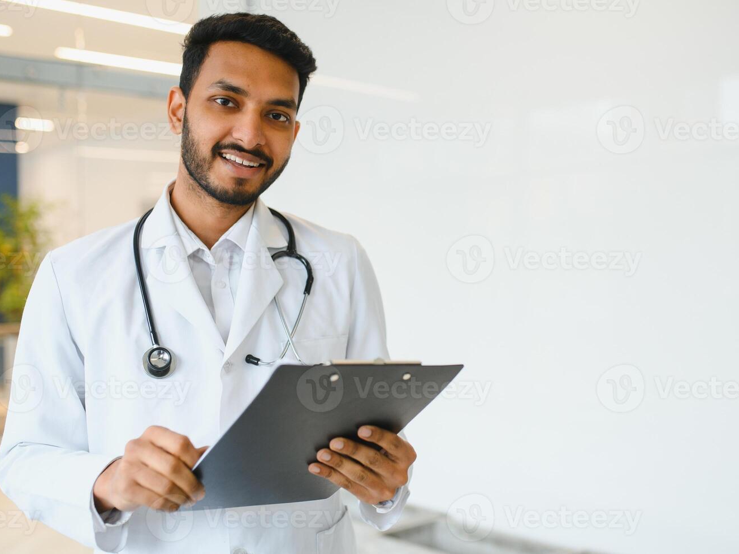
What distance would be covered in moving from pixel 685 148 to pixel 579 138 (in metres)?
0.32

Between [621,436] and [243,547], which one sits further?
[621,436]

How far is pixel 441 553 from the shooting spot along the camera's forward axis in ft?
7.83

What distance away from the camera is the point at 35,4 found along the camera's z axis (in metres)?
2.93

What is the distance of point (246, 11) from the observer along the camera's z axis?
320cm

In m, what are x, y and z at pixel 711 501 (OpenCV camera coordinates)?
(0.89, 0.58, 1.86)

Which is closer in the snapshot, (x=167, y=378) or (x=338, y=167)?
(x=167, y=378)

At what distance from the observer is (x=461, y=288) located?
2428 mm

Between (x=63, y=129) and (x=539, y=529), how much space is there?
2664mm

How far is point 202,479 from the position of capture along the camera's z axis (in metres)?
0.96

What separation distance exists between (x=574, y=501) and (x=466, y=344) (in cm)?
60

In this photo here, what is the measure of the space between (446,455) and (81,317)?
158 cm

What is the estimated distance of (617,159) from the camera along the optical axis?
2.03m

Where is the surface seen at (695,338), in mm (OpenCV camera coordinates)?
(859, 163, 1892)

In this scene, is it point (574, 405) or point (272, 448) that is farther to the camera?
point (574, 405)

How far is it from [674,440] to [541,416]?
1.30ft

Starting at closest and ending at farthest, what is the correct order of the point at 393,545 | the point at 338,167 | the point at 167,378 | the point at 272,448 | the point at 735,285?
the point at 272,448 < the point at 167,378 < the point at 735,285 < the point at 393,545 < the point at 338,167

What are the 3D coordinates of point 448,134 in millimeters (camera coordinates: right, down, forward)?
(274, -493, 2471)

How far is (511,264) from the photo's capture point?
2.27m

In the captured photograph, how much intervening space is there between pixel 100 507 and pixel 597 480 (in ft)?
4.86

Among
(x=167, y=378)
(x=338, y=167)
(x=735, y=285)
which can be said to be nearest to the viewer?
(x=167, y=378)

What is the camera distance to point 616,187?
203cm

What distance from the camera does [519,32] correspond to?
2243mm
